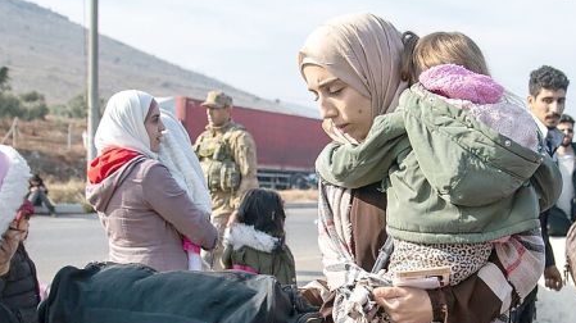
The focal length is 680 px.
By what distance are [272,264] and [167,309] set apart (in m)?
2.71

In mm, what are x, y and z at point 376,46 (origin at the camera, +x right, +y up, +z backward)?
(272, 346, -2071)

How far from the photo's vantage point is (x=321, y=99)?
2.10 metres

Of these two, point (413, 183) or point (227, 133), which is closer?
point (413, 183)

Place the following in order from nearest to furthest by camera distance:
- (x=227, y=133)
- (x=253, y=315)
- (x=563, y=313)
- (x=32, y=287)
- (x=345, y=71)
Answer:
1. (x=253, y=315)
2. (x=345, y=71)
3. (x=32, y=287)
4. (x=563, y=313)
5. (x=227, y=133)

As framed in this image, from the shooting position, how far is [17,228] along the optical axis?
6.26 feet

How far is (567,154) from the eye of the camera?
21.3 ft

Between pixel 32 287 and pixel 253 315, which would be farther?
pixel 32 287

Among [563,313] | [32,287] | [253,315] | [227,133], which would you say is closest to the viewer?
[253,315]

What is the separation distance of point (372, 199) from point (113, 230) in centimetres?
181

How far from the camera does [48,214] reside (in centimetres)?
1771

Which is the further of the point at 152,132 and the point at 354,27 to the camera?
the point at 152,132

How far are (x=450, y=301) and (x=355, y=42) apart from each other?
81cm

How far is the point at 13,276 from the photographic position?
342 cm

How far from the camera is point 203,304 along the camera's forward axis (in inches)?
66.9

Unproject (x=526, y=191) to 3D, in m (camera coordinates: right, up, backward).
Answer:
(0.69, -0.08, -1.89)

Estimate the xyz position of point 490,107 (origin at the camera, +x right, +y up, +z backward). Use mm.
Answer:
(563, 156, -1839)

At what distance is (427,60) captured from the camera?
2028mm

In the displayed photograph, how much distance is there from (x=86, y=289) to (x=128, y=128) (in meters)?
1.77

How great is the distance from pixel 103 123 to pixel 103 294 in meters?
1.86

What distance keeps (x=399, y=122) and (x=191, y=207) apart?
69.2 inches

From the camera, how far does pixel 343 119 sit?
2.08m

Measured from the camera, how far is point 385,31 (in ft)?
6.89
